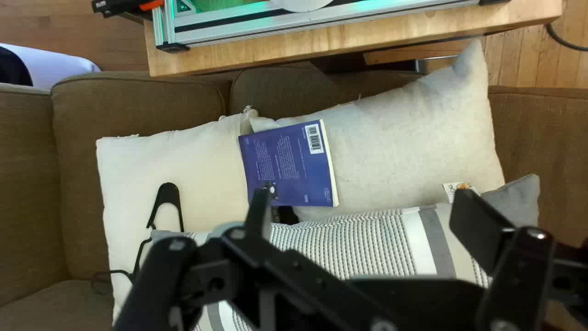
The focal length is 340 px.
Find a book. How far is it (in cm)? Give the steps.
Position in the image: (285, 152)
Edge pixels: (281, 127), (294, 205)
Size in pixels = sqrt((294 - 281)^2 + (205 - 127)^2) = 79 px
Physical size ≈ 15.5 cm
Distance = focal length * physical size / size in pixels = 340 * 15.5 / 79 = 66.7 cm
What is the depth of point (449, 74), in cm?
56.9
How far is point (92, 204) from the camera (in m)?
1.000
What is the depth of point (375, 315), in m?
0.068
